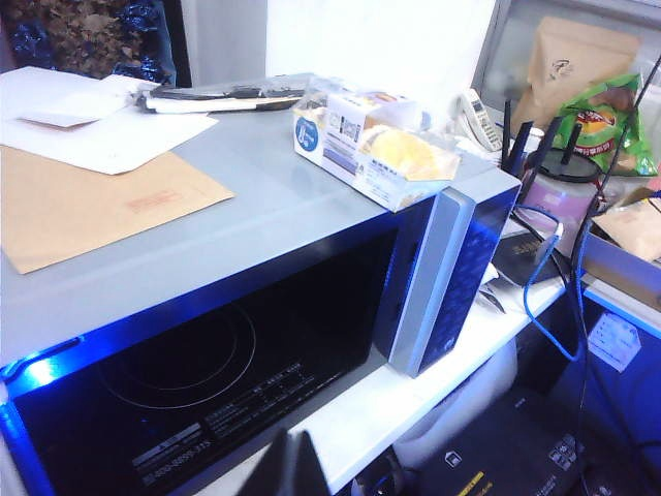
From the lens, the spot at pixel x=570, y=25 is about 99.9 cm away.
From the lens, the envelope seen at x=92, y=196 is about 32.0 cm away.
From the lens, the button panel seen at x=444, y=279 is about 45.5 cm away.
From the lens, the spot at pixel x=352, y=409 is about 53.2 cm away.
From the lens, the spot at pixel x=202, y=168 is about 37.3 cm away.
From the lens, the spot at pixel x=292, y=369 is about 49.4 cm away.
